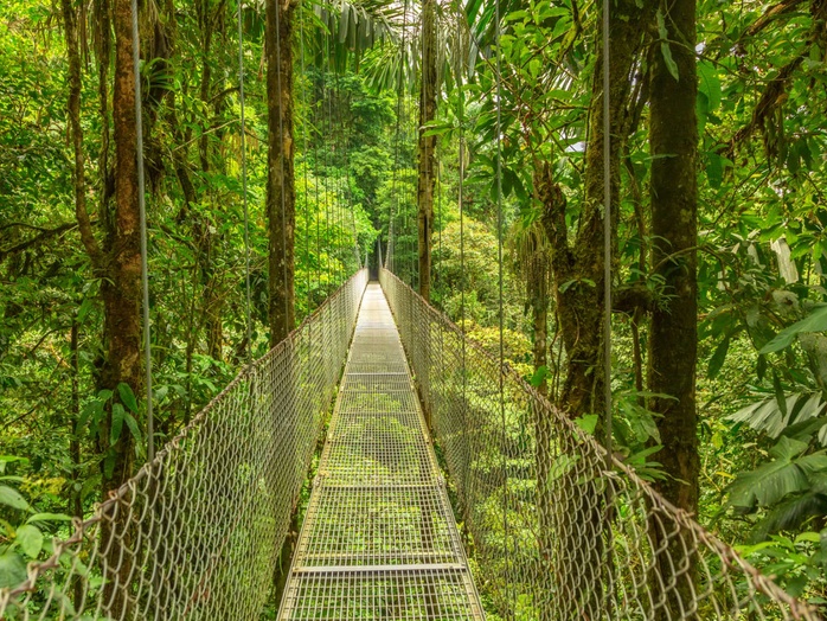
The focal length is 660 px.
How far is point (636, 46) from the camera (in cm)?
477.7
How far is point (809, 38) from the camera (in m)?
4.992
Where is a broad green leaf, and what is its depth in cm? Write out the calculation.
Position in the image: (770, 478)
Edges: (733, 505), (806, 448)
Size in the image = sqrt((806 - 733)**2 + (505 - 448)**2) = 93 px
Physical size ~ 48.0 cm
Depth = focal length * physical size / size in the image = 660 * 48.0 / 93 = 340.6 cm
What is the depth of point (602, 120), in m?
4.908
